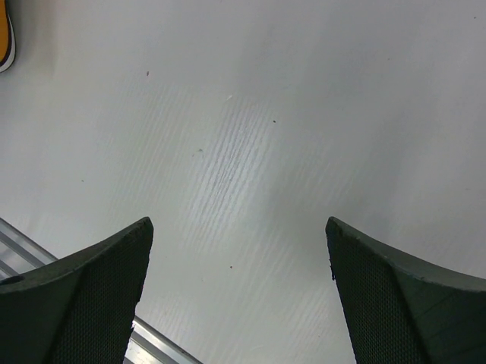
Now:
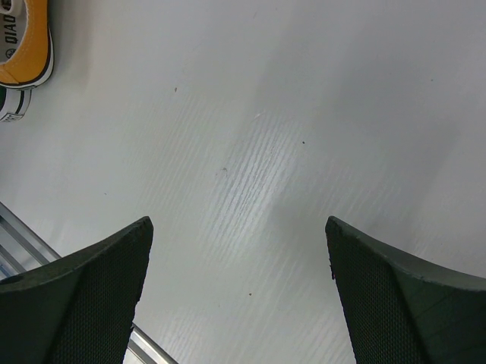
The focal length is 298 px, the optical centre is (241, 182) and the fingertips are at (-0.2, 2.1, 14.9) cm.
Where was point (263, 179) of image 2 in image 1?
[238, 158]
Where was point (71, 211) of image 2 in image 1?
[47, 200]
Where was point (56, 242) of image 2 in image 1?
[34, 232]
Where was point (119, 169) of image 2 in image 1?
[95, 155]
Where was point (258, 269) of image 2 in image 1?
[238, 243]
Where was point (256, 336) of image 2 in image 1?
[239, 305]
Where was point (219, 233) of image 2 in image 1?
[199, 212]
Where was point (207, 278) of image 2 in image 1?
[190, 255]
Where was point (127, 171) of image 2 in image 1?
[103, 157]
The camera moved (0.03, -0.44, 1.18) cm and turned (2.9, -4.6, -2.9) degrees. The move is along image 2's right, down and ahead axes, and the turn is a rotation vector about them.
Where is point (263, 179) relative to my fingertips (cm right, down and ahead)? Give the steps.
In image 1: (238, 158)
Lens distortion: small
Without the rotation = (238, 158) rotated by (-2.9, 4.6, 2.9) degrees = (263, 174)
Parallax in y = 174 − 179 = -5 px, too small to triangulate
Depth ≈ 22.2 cm
Right of the camera = (x − centre x) × depth ÷ focal length = (263 − 241) × 22.2 ÷ 298 = 1.6 cm
Down from the camera = (y − centre y) × depth ÷ focal length = (179 − 182) × 22.2 ÷ 298 = -0.2 cm
From the fingertips = (right, down, depth) − fingertips = (1.6, -0.2, 22.2) − (-0.2, 2.1, 14.9) = (1.8, -2.3, 7.3) cm
Between the fingers? no
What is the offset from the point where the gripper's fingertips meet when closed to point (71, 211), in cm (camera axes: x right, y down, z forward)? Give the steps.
In image 1: (47, 200)
Lens distortion: small
Without the rotation = (47, 200) rotated by (-2.9, 4.6, 2.9) degrees = (78, 205)
Parallax in x = 78 − 71 = 7 px, too small to triangulate
Depth ≈ 30.1 cm
Right of the camera ≈ -17.4 cm
Down from the camera ≈ 2.9 cm
From the fingertips = (right, down, depth) − fingertips = (-17.4, 2.9, 30.1) − (-0.2, 2.1, 14.9) = (-17.2, 0.8, 15.2) cm
Between the fingers? no
